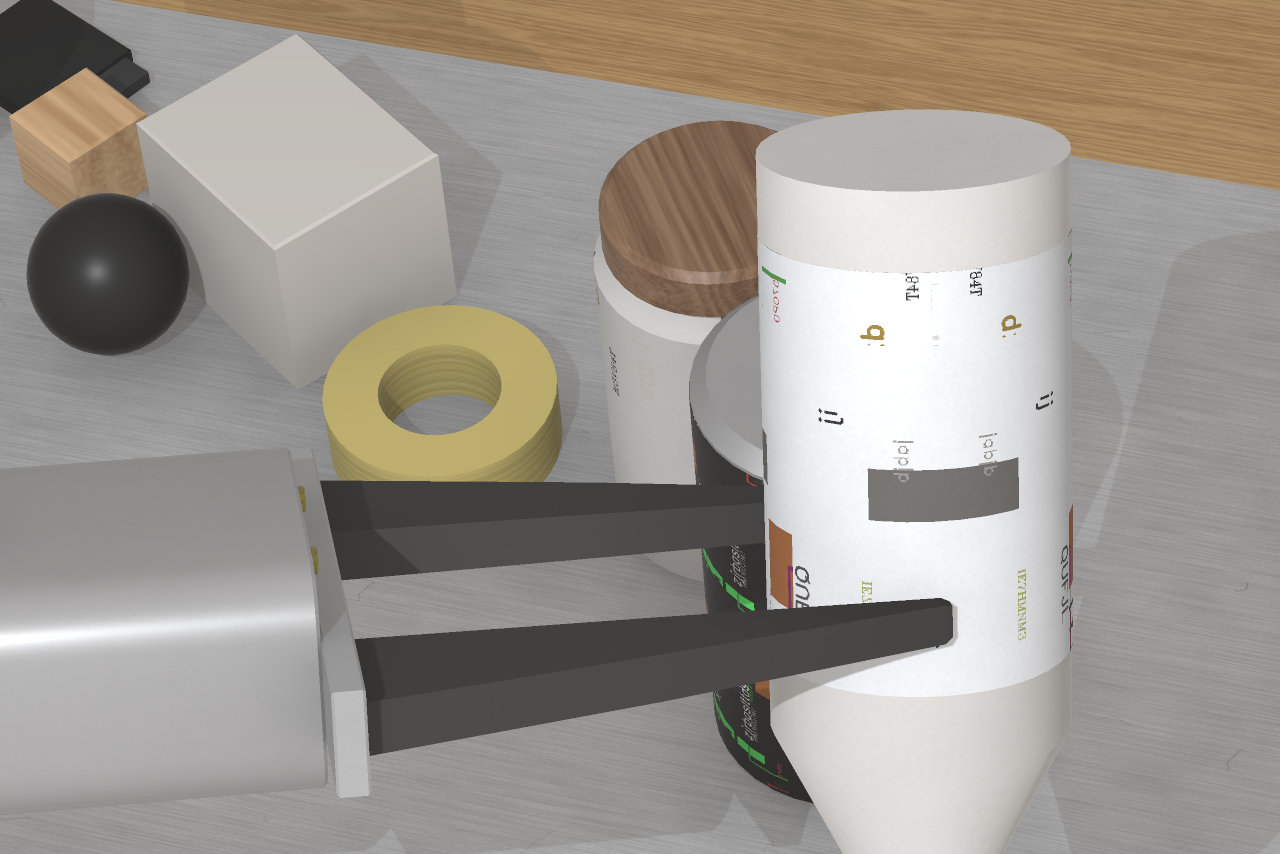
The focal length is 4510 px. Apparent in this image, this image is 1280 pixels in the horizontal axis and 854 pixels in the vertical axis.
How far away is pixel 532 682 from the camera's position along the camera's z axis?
0.789 metres

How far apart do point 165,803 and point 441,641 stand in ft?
1.011

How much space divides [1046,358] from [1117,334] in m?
0.371

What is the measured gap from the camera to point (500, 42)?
93.28 inches

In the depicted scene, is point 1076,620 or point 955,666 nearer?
point 955,666

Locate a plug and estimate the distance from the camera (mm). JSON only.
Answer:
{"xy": [57, 53], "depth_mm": 1275}

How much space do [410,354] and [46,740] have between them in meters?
0.389

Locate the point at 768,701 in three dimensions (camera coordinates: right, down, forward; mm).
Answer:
(30, 64, 1058)

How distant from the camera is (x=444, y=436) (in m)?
1.149

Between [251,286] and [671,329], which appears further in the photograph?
[251,286]

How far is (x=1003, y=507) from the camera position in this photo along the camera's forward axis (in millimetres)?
819

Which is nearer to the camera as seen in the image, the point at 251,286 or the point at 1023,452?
the point at 1023,452

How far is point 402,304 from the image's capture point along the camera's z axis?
47.08 inches

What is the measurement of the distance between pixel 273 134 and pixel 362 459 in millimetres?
94

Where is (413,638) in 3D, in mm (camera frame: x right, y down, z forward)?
(-40, 38, 807)

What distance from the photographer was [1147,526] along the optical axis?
1139mm

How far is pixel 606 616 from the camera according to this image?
1.130 meters

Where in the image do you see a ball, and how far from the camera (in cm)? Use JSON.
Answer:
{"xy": [107, 274], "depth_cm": 117.2}

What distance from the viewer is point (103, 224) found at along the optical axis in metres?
1.176
